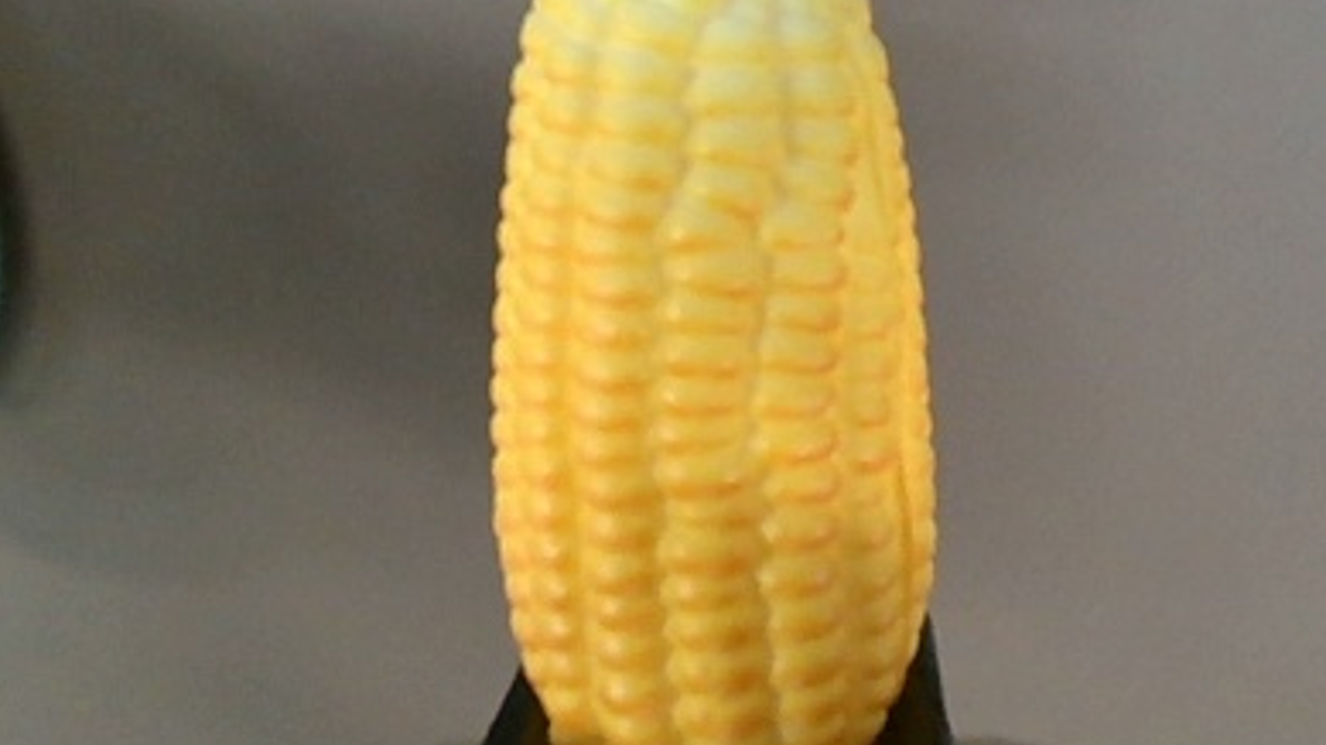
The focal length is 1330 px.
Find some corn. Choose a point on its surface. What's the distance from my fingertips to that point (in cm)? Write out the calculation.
Where the fingertips would meet: pixel (738, 675), depth ≈ 16.4 cm
Corn: pixel (705, 367), depth ≈ 11.9 cm
Ahead = object depth − fingertip depth = 11.9 − 16.4 = -4.5 cm
Right of the fingertips ≈ 0.0 cm
Down from the fingertips ≈ -4.4 cm
Distance = √(ahead² + right² + down²) = √((-4.5)² + 0.0² + (-4.4)²) = 6.3 cm
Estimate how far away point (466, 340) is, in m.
0.42
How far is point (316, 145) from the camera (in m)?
0.40
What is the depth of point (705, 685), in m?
0.12
